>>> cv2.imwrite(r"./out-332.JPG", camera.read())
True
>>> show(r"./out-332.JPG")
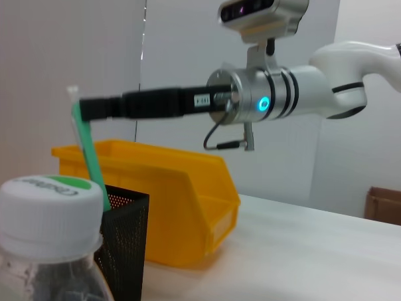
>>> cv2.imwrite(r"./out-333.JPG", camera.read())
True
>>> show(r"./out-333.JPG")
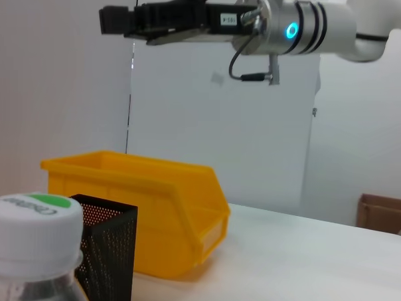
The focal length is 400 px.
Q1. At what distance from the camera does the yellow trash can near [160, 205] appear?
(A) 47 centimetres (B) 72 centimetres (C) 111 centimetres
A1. A

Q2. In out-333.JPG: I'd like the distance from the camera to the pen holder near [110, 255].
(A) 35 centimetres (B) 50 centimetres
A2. A

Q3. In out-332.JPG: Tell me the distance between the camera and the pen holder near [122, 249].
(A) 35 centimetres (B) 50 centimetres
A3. A

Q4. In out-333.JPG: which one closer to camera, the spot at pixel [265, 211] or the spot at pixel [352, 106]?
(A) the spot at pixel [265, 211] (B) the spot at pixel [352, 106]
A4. A

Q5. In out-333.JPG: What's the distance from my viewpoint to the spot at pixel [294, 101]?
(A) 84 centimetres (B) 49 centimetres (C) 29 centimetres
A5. A

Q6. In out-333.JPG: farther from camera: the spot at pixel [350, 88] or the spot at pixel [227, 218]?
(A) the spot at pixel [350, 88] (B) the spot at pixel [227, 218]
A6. A

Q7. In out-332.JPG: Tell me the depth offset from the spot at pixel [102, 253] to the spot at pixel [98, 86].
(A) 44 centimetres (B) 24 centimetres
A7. A

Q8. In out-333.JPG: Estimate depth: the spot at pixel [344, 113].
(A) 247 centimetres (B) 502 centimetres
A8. A

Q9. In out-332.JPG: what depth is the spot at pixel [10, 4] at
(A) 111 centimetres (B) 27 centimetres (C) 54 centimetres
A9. C

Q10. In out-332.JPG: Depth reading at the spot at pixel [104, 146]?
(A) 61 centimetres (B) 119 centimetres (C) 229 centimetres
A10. A

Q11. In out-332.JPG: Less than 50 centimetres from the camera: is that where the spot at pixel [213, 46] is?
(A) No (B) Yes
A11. A

